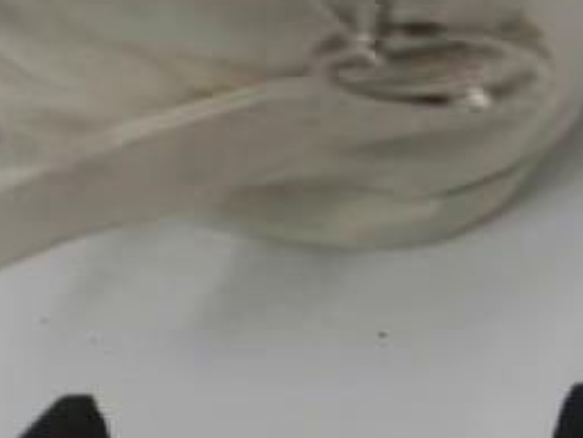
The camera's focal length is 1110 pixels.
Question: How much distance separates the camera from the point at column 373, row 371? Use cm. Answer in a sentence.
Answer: Relative to the camera, the point at column 373, row 371 sits at a depth of 19.6 centimetres.

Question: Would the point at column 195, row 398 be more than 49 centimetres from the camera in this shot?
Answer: no

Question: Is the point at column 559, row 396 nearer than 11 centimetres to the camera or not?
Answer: no

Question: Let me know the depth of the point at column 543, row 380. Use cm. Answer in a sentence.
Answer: The distance from the camera to the point at column 543, row 380 is 18.6 centimetres.

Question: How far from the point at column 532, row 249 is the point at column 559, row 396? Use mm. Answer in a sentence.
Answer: Measured in 3D, the distance from the point at column 559, row 396 to the point at column 532, row 249 is 26 millimetres.

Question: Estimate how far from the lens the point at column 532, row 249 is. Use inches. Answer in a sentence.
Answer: Along the camera's viewing axis, the point at column 532, row 249 is 7.6 inches out.

